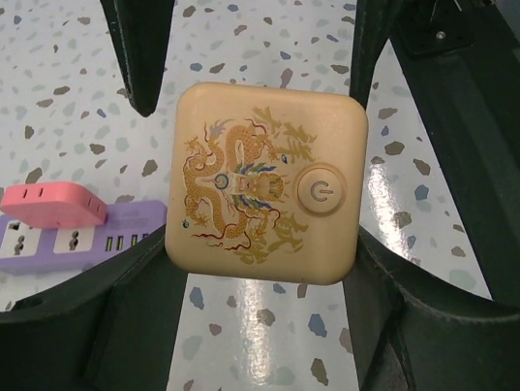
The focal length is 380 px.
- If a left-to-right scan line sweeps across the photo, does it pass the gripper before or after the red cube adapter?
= after
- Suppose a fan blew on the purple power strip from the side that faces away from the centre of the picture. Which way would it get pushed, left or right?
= right
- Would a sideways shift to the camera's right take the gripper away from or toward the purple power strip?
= away from
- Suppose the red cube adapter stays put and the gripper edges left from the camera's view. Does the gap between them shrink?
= yes
